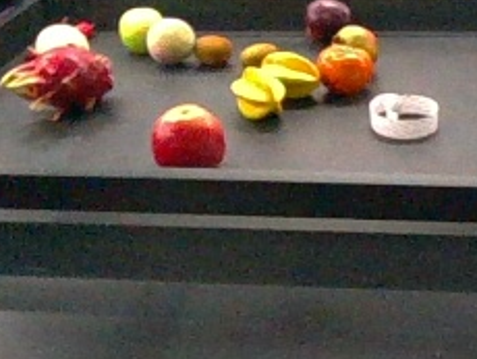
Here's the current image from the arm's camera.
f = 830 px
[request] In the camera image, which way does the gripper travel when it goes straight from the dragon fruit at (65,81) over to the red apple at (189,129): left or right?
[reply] right
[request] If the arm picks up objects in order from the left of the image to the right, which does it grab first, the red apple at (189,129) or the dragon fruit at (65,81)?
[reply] the dragon fruit
